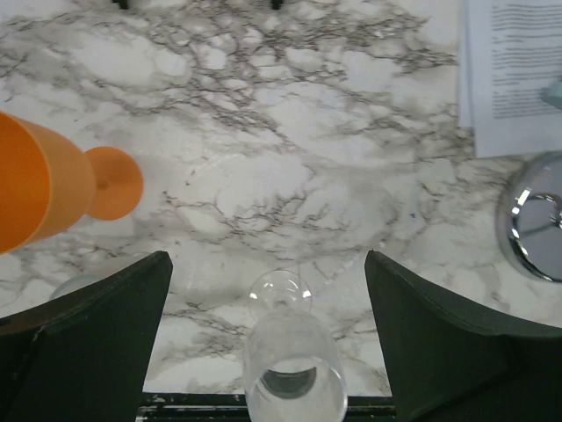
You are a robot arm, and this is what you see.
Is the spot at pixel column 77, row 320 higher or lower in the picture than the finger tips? lower
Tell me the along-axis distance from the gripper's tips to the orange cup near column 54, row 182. ~5.7 centimetres
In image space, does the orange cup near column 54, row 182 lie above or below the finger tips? above
